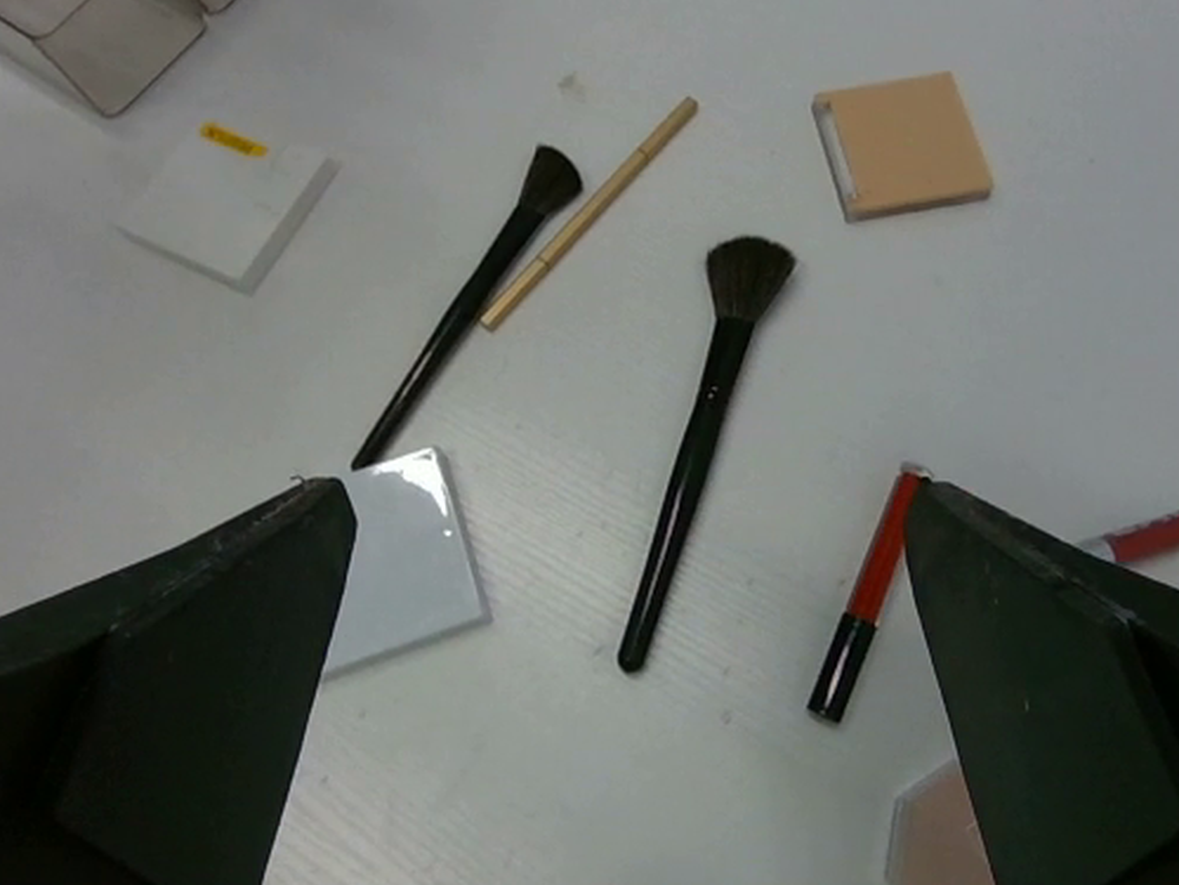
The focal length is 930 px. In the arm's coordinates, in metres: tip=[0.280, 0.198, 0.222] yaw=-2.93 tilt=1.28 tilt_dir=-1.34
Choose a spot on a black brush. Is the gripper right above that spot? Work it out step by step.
Black brush: at (748, 267)
Where the gripper would land: (667, 664)
Offset right in the image ~ 0.038 m
Offset up in the image ~ 0.163 m
Image right, in the arm's axes = (cos(yaw), sin(yaw)) = (cos(-2.93), sin(-2.93)) = (-0.978, -0.210)
Image up, in the arm's axes = (-sin(yaw), cos(yaw)) = (0.210, -0.978)
Move = offset right * image right + offset up * image up = 0.038 * (-0.978, -0.210) + 0.163 * (0.210, -0.978) = (-0.003, -0.167) m
Goal = tip + move = (0.280, 0.198) + (-0.003, -0.167) = (0.277, 0.031) m
Length of the move = sqrt((-0.003)**2 + (-0.167)**2) = 0.167 m
Lined up (within 0.02 m)? 0.167 >= 0.02, so no
